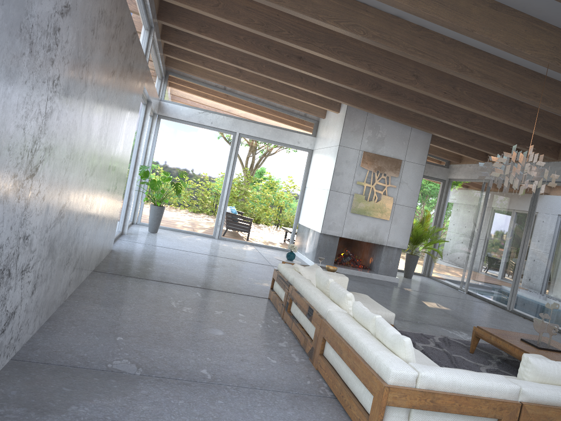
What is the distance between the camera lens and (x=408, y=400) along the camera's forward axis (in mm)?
3015

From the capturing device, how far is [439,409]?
121 inches

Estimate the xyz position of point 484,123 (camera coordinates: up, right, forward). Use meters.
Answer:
(1.61, 3.78, 9.00)

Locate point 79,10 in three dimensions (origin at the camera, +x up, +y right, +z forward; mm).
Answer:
(1326, -1333, 3218)

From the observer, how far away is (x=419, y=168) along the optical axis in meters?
10.7

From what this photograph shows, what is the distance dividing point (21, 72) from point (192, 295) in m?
3.92

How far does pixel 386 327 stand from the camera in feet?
11.7

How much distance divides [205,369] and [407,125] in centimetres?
770

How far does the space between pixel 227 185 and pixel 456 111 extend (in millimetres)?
5640

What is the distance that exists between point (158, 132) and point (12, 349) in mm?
8959

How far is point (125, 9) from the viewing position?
4.83 m

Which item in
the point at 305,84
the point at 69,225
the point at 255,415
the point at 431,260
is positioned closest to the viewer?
the point at 255,415

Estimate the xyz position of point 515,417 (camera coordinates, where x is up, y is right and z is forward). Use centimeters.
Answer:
(-135, 153, 317)

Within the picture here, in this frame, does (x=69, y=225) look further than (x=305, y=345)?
No

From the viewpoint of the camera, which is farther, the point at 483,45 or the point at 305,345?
the point at 483,45

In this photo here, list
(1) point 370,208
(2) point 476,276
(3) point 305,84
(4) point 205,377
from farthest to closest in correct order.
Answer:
1. (2) point 476,276
2. (1) point 370,208
3. (3) point 305,84
4. (4) point 205,377

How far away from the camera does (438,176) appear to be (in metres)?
13.1

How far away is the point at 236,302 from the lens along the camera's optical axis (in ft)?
19.9

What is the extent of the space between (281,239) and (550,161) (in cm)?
628

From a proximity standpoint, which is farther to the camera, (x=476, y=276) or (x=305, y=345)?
(x=476, y=276)

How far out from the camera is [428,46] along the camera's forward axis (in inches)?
243

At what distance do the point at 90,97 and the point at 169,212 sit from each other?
7.96 meters

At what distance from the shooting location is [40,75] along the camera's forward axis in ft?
8.88
